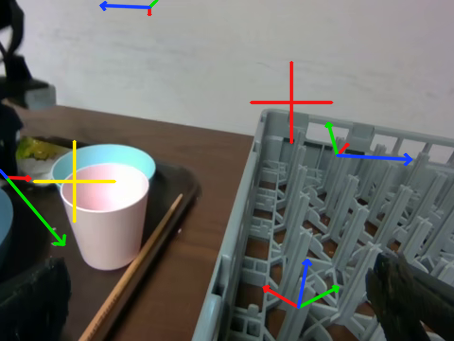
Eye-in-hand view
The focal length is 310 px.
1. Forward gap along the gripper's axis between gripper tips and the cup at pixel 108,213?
13.0 cm.
